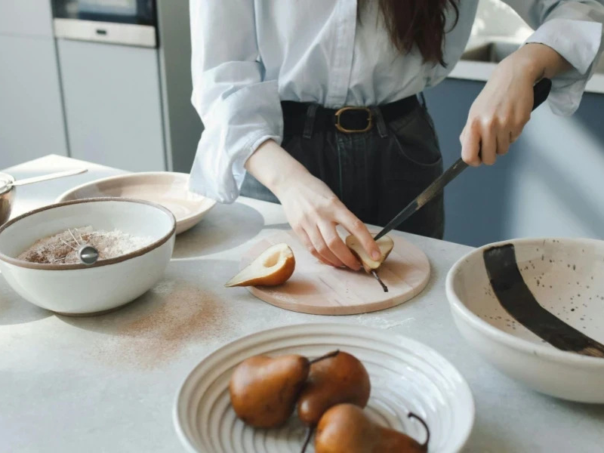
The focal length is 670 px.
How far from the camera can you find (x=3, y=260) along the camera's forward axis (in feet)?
2.43

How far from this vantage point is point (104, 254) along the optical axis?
0.82 meters

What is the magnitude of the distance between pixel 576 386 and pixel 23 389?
52 cm

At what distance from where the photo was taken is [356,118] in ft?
3.79

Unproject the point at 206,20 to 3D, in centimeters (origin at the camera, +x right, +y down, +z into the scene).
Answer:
(-15, -32, 105)

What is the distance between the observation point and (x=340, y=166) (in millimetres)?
1182

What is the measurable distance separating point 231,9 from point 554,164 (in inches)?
47.2

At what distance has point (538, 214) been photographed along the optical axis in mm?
1983

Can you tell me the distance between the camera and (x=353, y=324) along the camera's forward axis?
65cm

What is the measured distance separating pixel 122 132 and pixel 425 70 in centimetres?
166

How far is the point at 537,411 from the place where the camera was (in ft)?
2.05

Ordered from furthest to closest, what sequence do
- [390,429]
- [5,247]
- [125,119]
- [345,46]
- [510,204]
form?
[125,119] > [510,204] > [345,46] > [5,247] > [390,429]

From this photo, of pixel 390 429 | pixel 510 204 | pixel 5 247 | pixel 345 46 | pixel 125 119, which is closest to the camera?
pixel 390 429

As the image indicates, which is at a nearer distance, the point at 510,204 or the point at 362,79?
the point at 362,79

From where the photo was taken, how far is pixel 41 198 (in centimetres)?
118

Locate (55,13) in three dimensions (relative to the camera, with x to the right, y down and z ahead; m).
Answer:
(-0.95, -0.82, 2.57)

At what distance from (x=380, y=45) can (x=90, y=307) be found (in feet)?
2.11

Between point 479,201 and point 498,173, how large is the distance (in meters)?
0.12

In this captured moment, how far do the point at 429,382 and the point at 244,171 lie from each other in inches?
21.1

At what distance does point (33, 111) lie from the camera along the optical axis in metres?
2.87

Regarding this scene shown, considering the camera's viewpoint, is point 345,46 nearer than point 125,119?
Yes

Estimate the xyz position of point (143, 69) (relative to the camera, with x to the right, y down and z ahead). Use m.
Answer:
(-0.57, -0.56, 2.38)

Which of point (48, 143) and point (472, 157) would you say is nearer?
point (472, 157)
